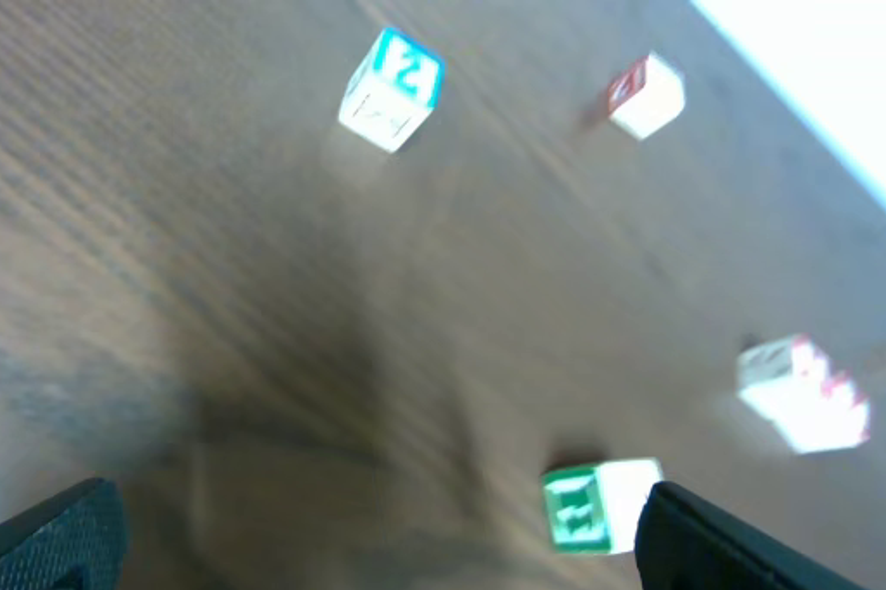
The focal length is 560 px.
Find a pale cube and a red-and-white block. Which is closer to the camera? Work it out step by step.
Pale cube: at (393, 89), depth ≈ 21.5 cm
Red-and-white block: at (808, 398), depth ≈ 29.5 cm
Compare the depths: 21.5 < 29.5
Closer: pale cube
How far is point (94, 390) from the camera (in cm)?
15.6
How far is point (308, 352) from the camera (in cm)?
19.3
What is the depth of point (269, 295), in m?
0.19
